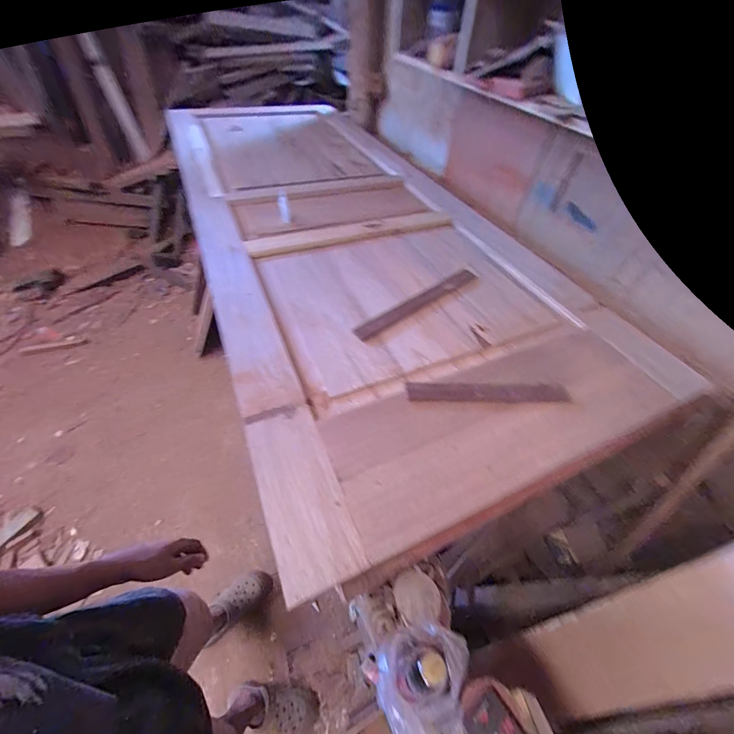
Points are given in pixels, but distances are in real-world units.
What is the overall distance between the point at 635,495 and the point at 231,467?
5.337 feet

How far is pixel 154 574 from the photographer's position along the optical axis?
0.502m

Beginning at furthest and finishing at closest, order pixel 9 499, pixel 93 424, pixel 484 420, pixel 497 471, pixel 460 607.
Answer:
pixel 93 424
pixel 9 499
pixel 460 607
pixel 484 420
pixel 497 471

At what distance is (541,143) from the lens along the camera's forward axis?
1.017 metres

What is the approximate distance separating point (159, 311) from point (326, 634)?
84.53 inches

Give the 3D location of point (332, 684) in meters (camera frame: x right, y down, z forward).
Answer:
(-0.113, 1.056, 1.076)

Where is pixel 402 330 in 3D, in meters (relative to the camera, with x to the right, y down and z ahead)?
(0.075, -0.074, 0.665)

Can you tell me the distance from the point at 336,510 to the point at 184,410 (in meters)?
1.731

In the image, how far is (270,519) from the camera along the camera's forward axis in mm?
413

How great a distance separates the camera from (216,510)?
145.4 cm

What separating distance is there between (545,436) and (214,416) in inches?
67.97

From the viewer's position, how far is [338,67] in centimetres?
211.3

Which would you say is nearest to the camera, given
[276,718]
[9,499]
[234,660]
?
[276,718]

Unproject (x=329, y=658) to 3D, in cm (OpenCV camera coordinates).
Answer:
(-12.7, 99.6, 110.7)

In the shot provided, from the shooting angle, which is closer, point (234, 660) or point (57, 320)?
point (234, 660)

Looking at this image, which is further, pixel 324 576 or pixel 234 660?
pixel 234 660

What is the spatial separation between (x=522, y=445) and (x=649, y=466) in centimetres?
78.4

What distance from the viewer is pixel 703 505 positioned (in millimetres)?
858

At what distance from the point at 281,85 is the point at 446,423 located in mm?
2706

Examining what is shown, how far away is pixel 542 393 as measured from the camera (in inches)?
22.43

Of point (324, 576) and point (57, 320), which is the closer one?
point (324, 576)

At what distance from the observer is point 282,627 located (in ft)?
3.798

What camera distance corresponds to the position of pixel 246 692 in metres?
1.010
